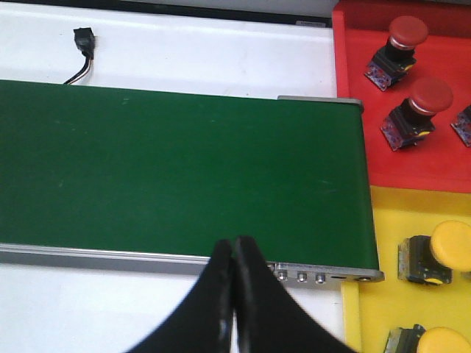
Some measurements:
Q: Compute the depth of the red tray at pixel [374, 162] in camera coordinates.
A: 15.0 in
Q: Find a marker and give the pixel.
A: No marker in view, so I can't say.
